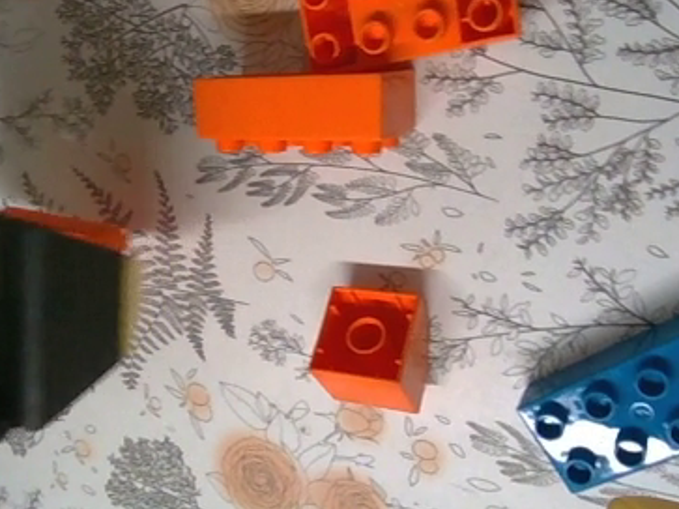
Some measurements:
Input: Any idea how far the spot at pixel [100, 161] is from the spot at pixel [636, 212]?
[A] 39cm
[B] 10cm
[C] 20cm
[D] 5cm
Output: C
Input: Any idea how far the spot at pixel [292, 418] is from the spot at pixel [513, 429]?
[A] 8cm
[B] 4cm
[C] 2cm
Output: A
Input: Any idea how far the spot at pixel [202, 145] is from the spot at pixel [534, 457]?
[A] 16cm
[B] 10cm
[C] 26cm
[D] 6cm
Output: A
